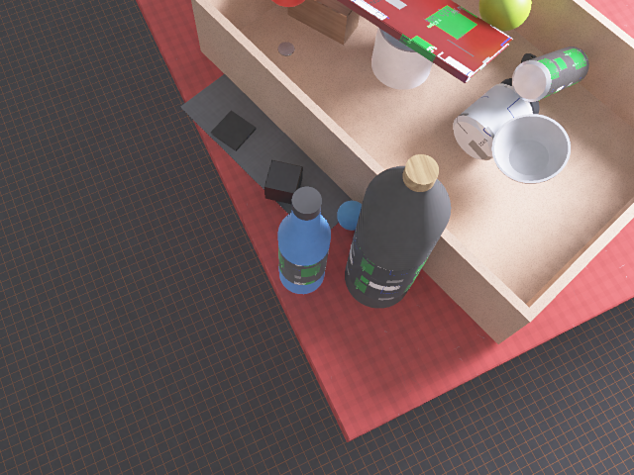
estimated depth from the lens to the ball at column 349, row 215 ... 87.2 centimeters.
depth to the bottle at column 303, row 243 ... 72.3 centimeters.
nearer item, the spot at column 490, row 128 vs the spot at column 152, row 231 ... The spot at column 490, row 128.
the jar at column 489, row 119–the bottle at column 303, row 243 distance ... 33.8 centimeters.
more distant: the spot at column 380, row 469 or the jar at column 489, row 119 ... The spot at column 380, row 469.
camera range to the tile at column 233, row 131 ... 94.6 centimeters.
